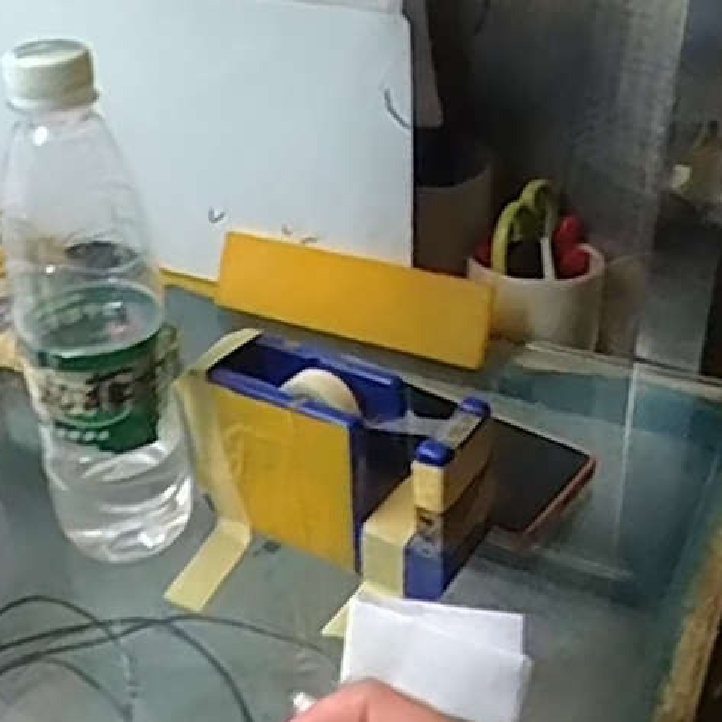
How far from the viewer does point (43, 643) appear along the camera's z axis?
60.6 centimetres

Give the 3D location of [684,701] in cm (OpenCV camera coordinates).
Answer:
(12.3, 12.9, 38.9)

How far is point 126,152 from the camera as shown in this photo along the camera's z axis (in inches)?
26.33

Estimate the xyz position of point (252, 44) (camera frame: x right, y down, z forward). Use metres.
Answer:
(-0.065, -0.190, 0.587)

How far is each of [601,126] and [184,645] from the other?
0.420 meters

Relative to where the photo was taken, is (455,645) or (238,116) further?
(238,116)

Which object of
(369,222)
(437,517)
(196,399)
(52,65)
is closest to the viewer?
(52,65)

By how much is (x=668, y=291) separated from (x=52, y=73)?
0.437 m

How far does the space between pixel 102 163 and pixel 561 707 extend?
473 mm

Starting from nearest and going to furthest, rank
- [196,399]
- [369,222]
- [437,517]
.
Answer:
[437,517]
[196,399]
[369,222]

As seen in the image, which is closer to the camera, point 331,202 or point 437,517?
point 437,517

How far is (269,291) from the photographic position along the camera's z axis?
0.662 metres

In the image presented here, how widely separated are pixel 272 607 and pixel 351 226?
0.261 meters

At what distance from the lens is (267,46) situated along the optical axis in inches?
22.90

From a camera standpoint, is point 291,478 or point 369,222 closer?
point 291,478

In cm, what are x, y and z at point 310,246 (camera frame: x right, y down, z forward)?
(-3.3, -7.5, 64.1)

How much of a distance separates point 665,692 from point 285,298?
0.357 meters

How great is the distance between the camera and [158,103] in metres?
0.642

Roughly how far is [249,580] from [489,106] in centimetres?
36.0

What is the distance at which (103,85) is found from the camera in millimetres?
653

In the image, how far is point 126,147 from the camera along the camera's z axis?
66.6cm

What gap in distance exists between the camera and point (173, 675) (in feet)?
2.007

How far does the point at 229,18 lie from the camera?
0.585m
